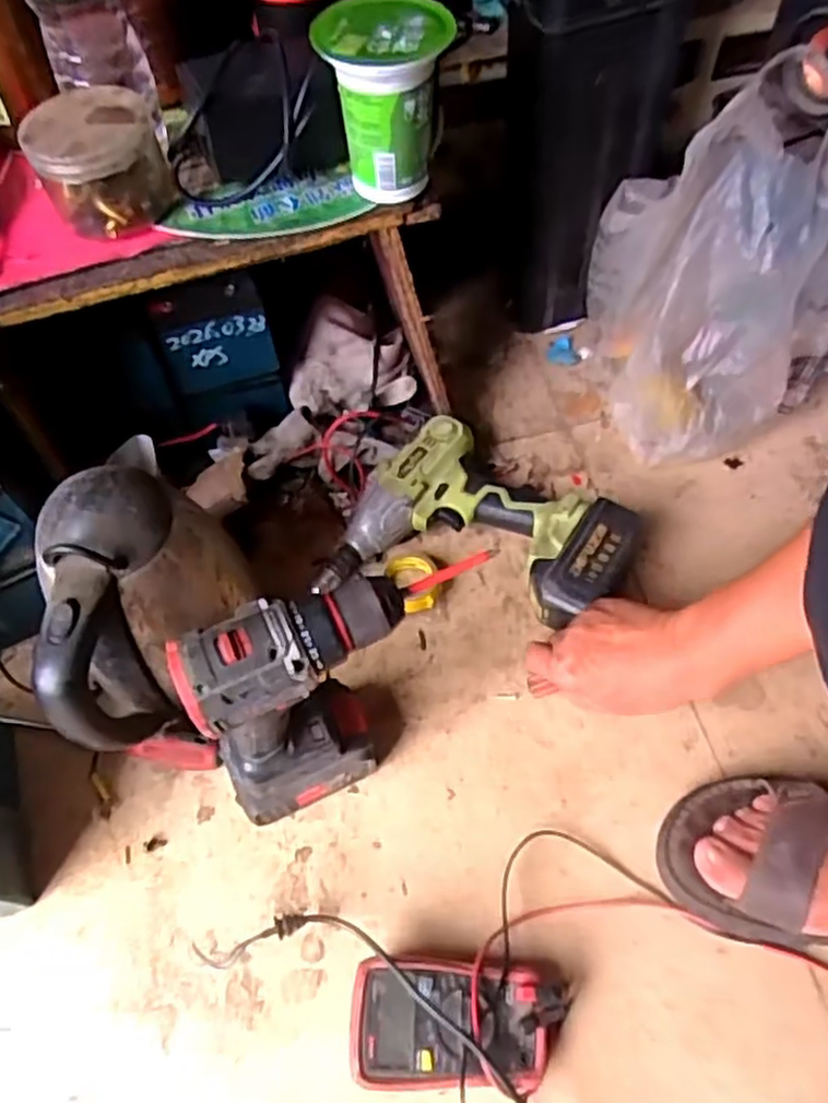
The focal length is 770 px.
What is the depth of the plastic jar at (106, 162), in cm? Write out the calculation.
Opposite edges: (71, 90), (120, 236)
True size ≈ 10.6 cm
Size in pixels = √((120 − 71)² + (236 − 90)²) = 154 px
Depth = focal length × true size ÷ size in pixels = 770 × 10.6 ÷ 154 = 53.0 cm
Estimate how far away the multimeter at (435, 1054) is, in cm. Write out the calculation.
Opposite edges: (351, 1008), (567, 1013)
True size ≈ 14.8 cm
Size in pixels = √((567 − 351)² + (1013 − 1008)²) = 216 px
Depth = focal length × true size ÷ size in pixels = 770 × 14.8 ÷ 216 = 52.8 cm
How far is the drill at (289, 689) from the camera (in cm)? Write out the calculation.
Opposite edges: (182, 706), (402, 599)
True size ≈ 17.2 cm
Size in pixels = √((402 − 182)² + (706 − 599)²) = 245 px
Depth = focal length × true size ÷ size in pixels = 770 × 17.2 ÷ 245 = 54.1 cm
